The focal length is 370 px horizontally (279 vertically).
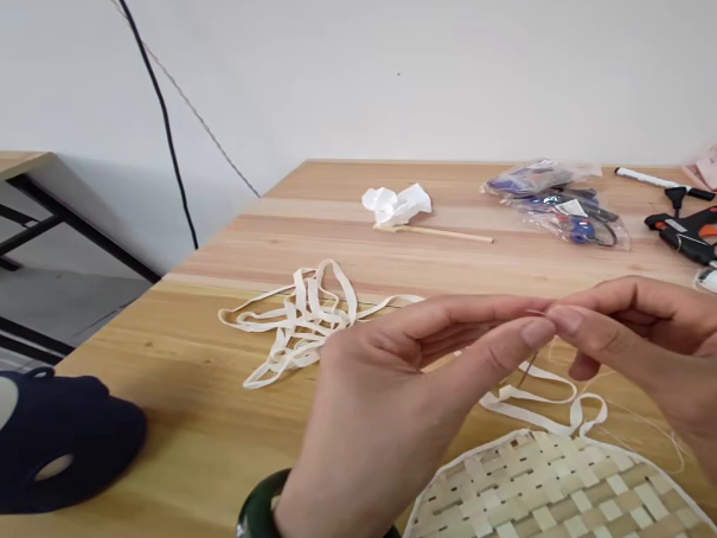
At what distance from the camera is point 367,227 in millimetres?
559

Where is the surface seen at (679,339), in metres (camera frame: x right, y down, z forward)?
(0.129, 0.040, 0.134)

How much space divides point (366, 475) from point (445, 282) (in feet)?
1.062

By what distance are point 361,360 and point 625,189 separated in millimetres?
549

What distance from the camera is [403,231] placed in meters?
0.526

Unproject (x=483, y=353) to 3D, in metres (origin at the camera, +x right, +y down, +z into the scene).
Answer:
(0.046, 0.041, 0.138)

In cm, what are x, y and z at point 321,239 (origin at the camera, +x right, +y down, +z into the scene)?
(-4.9, -5.8, 56.0)

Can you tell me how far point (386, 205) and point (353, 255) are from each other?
105mm

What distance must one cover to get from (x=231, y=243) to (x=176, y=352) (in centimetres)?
20.9

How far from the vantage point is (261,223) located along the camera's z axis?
633 millimetres

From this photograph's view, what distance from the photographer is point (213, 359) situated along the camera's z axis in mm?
448

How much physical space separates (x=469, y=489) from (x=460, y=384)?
220mm

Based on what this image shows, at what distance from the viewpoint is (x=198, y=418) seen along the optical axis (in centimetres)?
40.7

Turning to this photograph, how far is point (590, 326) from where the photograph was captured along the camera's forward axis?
0.133 m

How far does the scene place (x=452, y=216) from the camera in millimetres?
529

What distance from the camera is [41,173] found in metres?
1.204

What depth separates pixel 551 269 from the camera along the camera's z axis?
0.408 metres

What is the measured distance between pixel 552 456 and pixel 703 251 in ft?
1.054
